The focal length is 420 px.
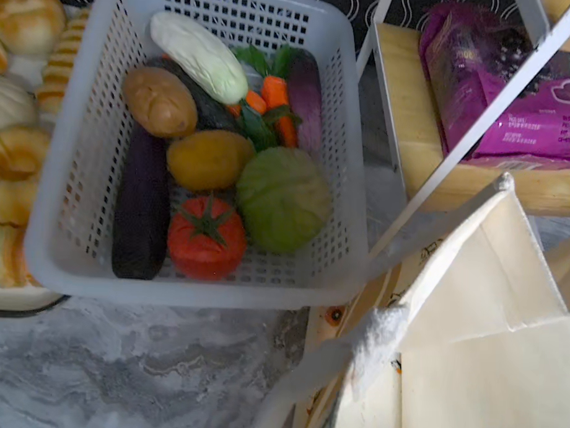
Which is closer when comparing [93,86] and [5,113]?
[93,86]

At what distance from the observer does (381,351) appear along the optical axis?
0.534ft

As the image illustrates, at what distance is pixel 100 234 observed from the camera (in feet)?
1.370

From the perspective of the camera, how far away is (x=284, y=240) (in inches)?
16.17

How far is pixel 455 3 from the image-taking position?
362 mm

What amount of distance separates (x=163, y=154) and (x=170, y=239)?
0.096m

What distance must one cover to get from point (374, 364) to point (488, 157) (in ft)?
0.756

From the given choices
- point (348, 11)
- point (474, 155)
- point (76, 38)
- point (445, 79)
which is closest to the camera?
point (474, 155)

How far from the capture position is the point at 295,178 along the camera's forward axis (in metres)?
0.401

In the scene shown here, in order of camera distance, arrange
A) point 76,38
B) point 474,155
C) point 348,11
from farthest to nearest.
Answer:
point 348,11 → point 76,38 → point 474,155

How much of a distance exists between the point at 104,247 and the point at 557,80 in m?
0.438

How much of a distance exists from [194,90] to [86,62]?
11.3cm

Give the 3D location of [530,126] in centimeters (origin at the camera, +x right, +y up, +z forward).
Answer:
(19.8, 6.6, 30.8)

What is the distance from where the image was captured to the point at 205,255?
0.391 m

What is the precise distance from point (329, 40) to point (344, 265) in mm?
273

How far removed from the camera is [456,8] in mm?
360

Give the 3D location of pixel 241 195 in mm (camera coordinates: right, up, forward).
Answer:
(-39, 17, 419)

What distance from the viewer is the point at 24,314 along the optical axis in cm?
39.2

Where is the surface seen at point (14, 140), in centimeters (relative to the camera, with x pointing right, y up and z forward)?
(-24.2, 6.2, 42.9)

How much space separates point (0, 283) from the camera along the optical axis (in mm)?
399

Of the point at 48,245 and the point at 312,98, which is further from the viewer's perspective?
the point at 312,98

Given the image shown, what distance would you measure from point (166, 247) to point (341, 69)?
259 mm

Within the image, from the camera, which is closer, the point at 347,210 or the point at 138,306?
the point at 347,210
